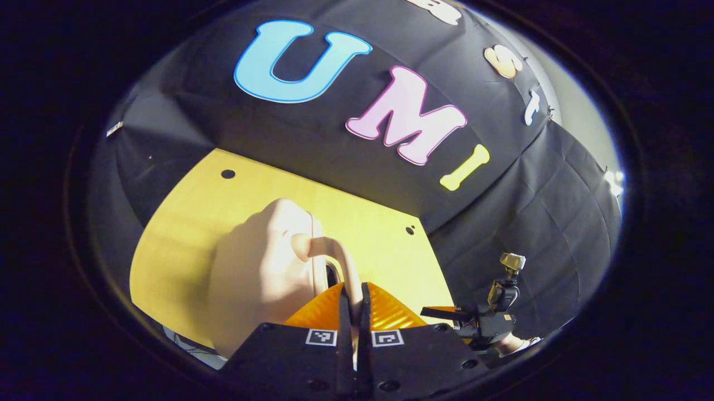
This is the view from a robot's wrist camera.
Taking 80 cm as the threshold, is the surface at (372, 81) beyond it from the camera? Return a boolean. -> false
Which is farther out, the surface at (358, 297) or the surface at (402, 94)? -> The surface at (402, 94) lies farther out.
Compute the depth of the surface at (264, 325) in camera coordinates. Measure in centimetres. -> It's roughly 6.0 cm from the lens.
